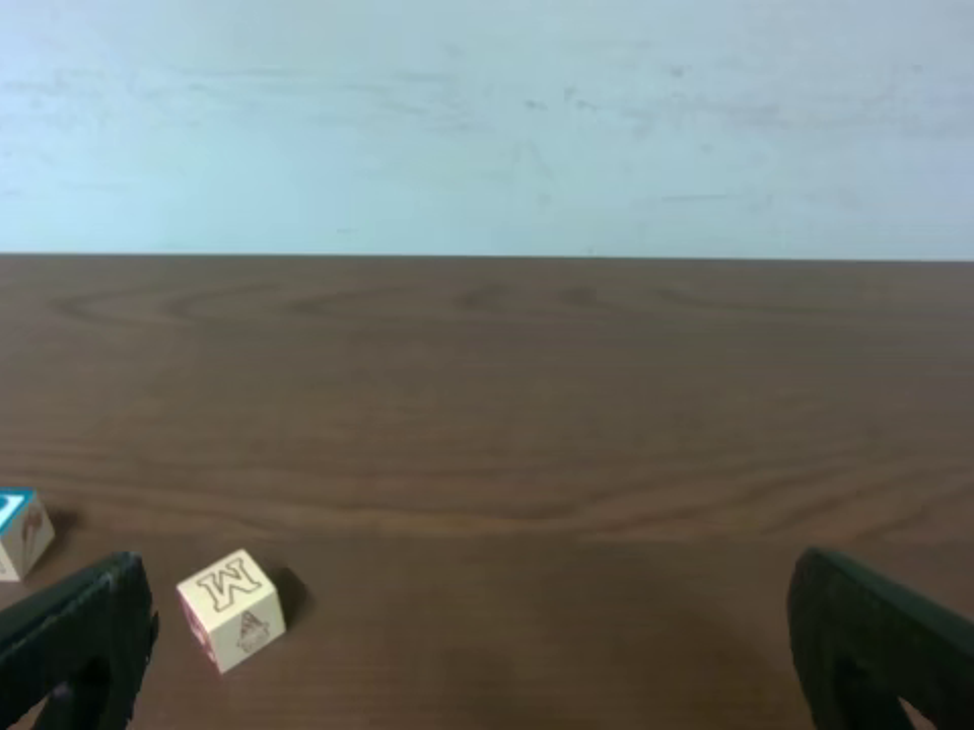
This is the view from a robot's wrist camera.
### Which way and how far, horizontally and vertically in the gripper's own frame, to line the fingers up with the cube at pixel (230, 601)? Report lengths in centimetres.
left: 9.2, then down: 12.3

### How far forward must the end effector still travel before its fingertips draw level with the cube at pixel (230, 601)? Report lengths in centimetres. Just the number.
12.4

